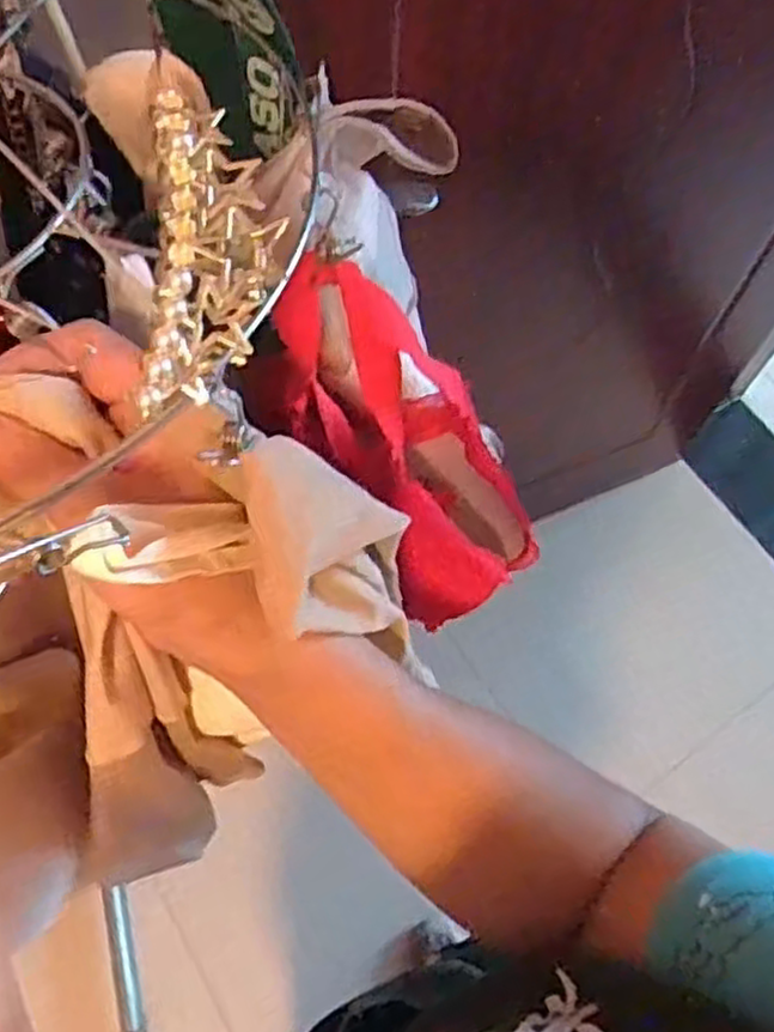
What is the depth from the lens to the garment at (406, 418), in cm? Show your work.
Edges: (297, 265), (509, 581)
Real size across the line of sight ≈ 18.0 cm
Apparent size = √((509 - 297)² + (581 - 265)²) = 381 px
Focal length ≈ 870 px
Depth = focal length × real size / apparent size = 870 × 18.0 / 381 = 41.1 cm
